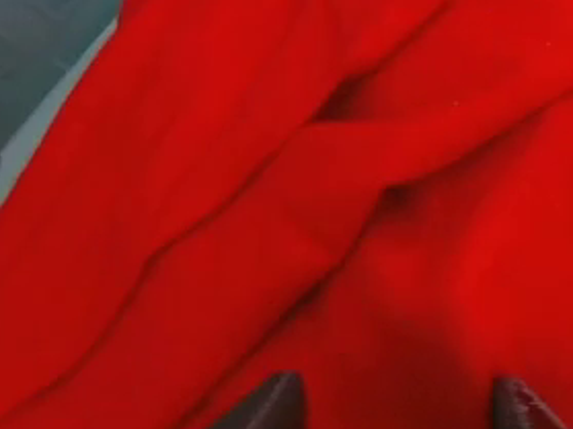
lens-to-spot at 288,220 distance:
16.5 cm.
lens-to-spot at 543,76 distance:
13.8 cm.
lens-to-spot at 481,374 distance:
13.6 cm.
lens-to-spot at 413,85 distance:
15.7 cm.
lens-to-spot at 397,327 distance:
14.6 cm.
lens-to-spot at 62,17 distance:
27.6 cm.
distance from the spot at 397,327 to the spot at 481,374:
1.8 cm.
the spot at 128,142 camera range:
21.2 cm.
